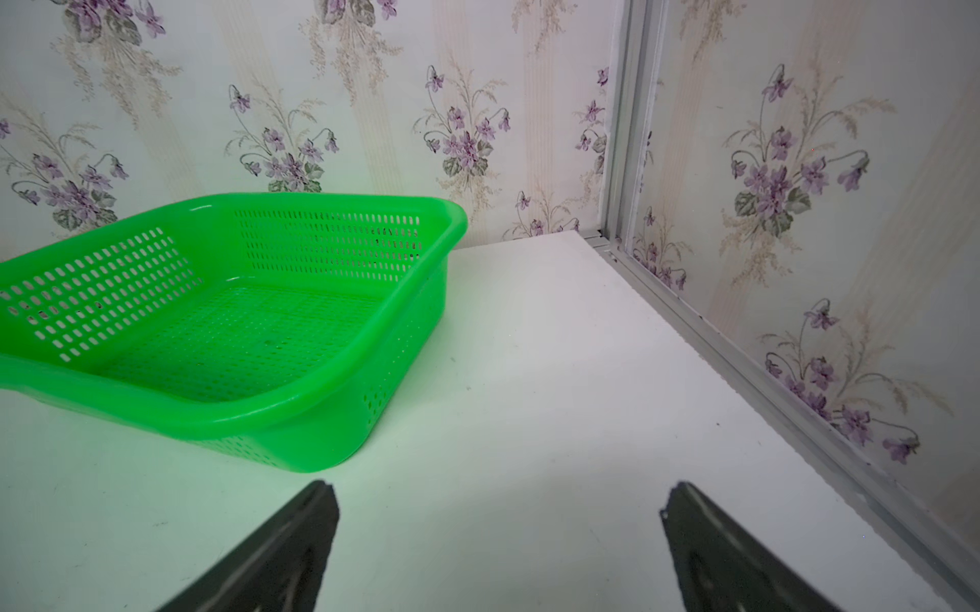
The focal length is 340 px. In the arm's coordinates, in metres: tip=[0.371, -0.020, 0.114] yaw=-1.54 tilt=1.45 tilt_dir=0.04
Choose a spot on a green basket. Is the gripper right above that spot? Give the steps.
Green basket: pixel (229, 324)
Going straight down, the gripper lands: below the picture
Error right in the picture ≈ -0.293 m
Error up in the picture ≈ 0.241 m
Picture right, in the arm's axes = (cos(yaw), sin(yaw)) = (cos(-1.54), sin(-1.54)) = (0.031, -1.000)
Picture up, in the arm's axes = (-sin(yaw), cos(yaw)) = (1.000, 0.031)
Move = error right · picture right + error up · picture up = -0.293 · (0.031, -1.000) + 0.241 · (1.000, 0.031) = (0.232, 0.300) m
New position = tip + move = (0.371, -0.020) + (0.232, 0.300) = (0.603, 0.280) m
Distance to move = √(0.232² + 0.300²) = 0.379 m
Lined up (within 0.02 m)? 0.379 ≥ 0.02, so no
